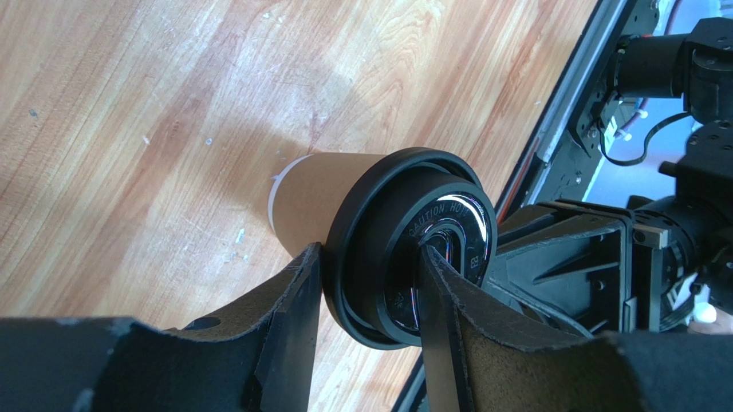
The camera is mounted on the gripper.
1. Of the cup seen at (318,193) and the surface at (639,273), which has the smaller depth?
The cup seen at (318,193), it seems.
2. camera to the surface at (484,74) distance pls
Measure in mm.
Its depth is about 296 millimeters.
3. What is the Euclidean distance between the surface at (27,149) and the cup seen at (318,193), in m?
approx 0.11 meters
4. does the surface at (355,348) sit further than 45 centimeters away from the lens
nope
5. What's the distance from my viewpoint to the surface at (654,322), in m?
0.21 meters, roughly.
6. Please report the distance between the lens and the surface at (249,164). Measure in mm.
199 millimeters.
